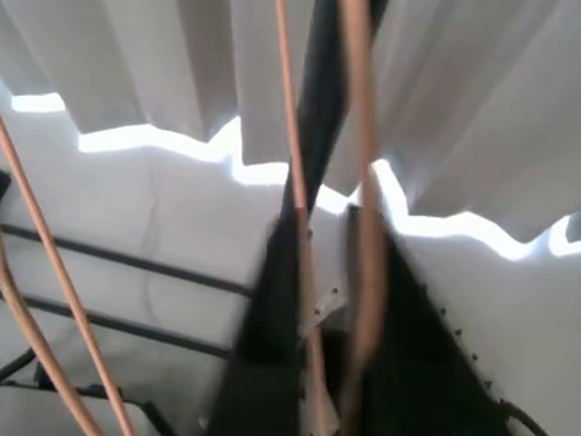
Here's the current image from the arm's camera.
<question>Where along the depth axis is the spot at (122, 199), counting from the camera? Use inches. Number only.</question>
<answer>43.1</answer>
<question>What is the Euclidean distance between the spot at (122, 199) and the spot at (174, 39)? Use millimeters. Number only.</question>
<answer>425</answer>
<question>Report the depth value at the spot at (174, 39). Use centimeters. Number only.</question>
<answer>82.6</answer>
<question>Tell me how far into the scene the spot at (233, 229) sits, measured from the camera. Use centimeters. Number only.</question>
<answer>108.8</answer>
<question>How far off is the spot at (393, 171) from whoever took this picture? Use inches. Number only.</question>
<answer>42.2</answer>
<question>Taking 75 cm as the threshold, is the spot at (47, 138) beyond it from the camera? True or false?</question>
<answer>True</answer>
